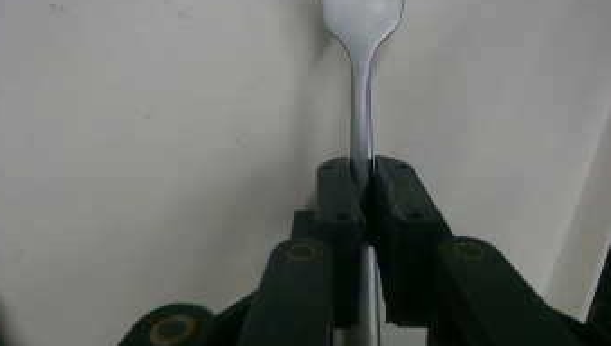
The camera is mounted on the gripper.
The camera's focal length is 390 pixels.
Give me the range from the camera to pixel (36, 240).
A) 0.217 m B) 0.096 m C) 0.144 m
B
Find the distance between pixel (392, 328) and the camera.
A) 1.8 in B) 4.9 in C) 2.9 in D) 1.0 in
B
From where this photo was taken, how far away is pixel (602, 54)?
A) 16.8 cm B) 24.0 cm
A
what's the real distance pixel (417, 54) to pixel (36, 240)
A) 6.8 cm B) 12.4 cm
B
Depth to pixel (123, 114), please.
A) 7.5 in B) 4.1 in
B
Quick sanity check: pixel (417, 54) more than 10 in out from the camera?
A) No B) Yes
A
